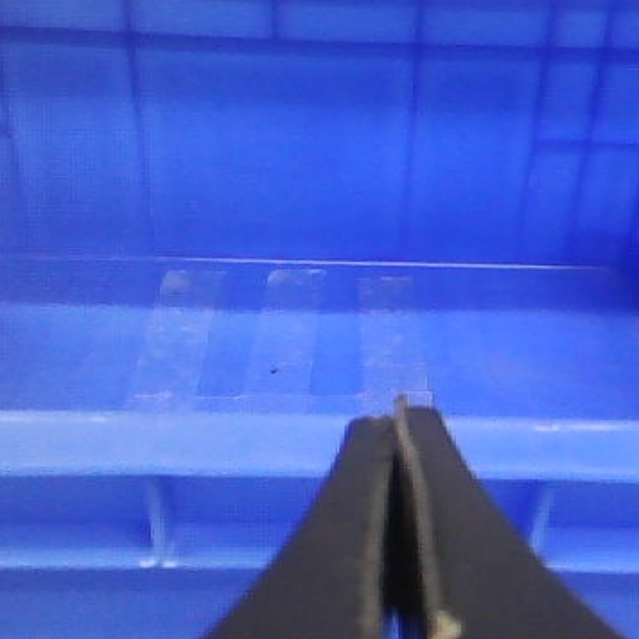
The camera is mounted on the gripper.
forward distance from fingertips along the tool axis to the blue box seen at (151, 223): 13.8 inches
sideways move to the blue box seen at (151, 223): left 5.0 inches
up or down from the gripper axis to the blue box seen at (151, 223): down
